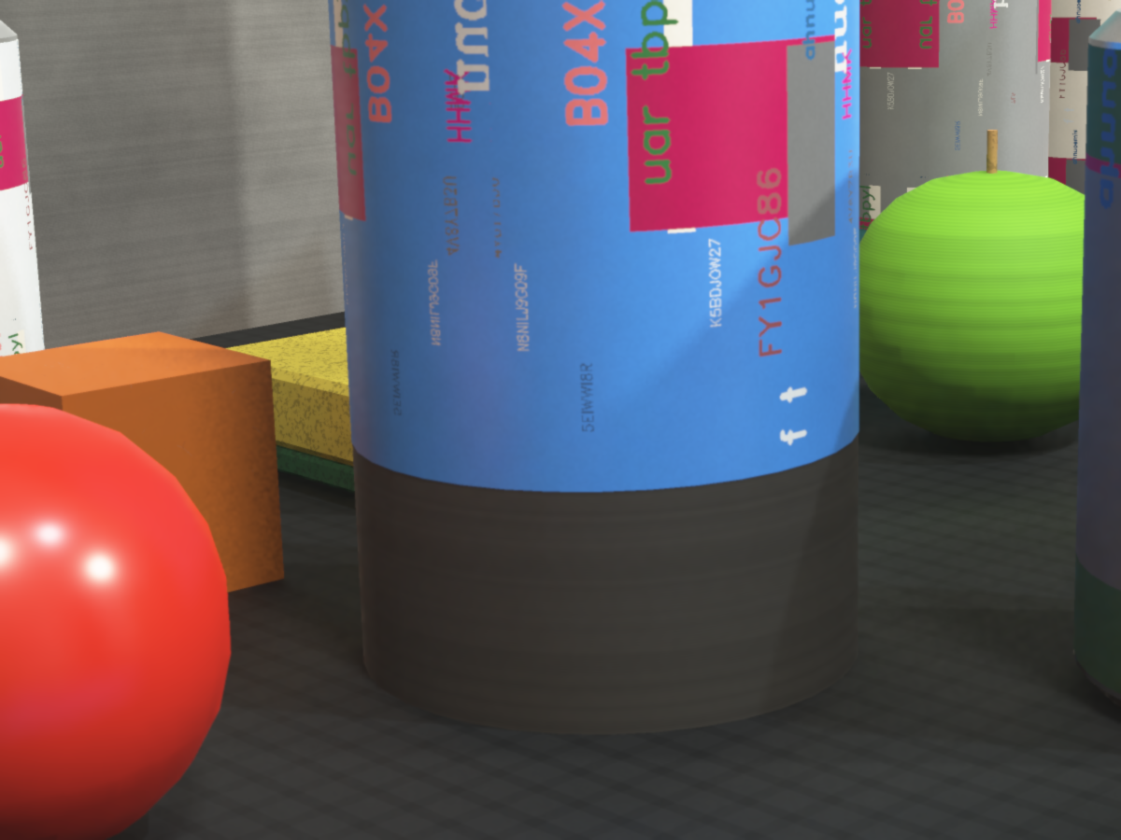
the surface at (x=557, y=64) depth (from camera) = 0.318 m
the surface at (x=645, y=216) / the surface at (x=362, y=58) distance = 0.053 m
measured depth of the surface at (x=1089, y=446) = 0.342 m
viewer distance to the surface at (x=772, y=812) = 0.310 m
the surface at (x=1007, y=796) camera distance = 0.313 m
